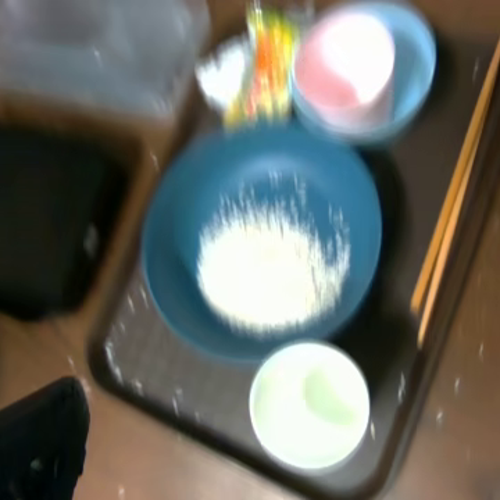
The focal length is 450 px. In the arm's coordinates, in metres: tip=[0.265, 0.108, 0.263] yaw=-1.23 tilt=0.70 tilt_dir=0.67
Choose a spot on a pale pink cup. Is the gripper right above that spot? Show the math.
Pale pink cup: at (343, 64)
Spot straight below the gripper: (394, 367)
Gap right in the image ≈ -0.022 m
Gap up in the image ≈ 0.221 m
Image right, in the arm's axes = (cos(yaw), sin(yaw)) = (cos(-1.23), sin(-1.23)) = (0.334, -0.942)
Image up, in the arm's axes = (-sin(yaw), cos(yaw)) = (0.942, 0.334)
Move = gap right × image right + gap up × image up = -0.022 × (0.334, -0.942) + 0.221 × (0.942, 0.334) = (0.201, 0.095) m
Goal = tip + move = (0.265, 0.108) + (0.201, 0.095) = (0.466, 0.203) m
Length of the move = √(0.201² + 0.095²) = 0.222 m
Lined up (within 0.02 m)? 0.222 ≥ 0.02, so no
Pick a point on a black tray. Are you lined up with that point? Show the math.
Black tray: at (184, 386)
Spot straight below the gripper: (394, 367)
Gap right in the image ≈ -0.184 m
Gap up in the image ≈ -0.019 m
Image right, in the arm's axes = (cos(yaw), sin(yaw)) = (cos(-1.23), sin(-1.23)) = (0.334, -0.942)
Image up, in the arm's axes = (-sin(yaw), cos(yaw)) = (0.942, 0.334)
Move = gap right × image right + gap up × image up = -0.184 × (0.334, -0.942) + (-0.019) × (0.942, 0.334) = (-0.079, 0.167) m
Goal = tip + move = (0.265, 0.108) + (-0.079, 0.167) = (0.186, 0.275) m
Length of the move = √((-0.079)² + 0.167²) = 0.185 m
Lined up (within 0.02 m)? 0.185 ≥ 0.02, so no
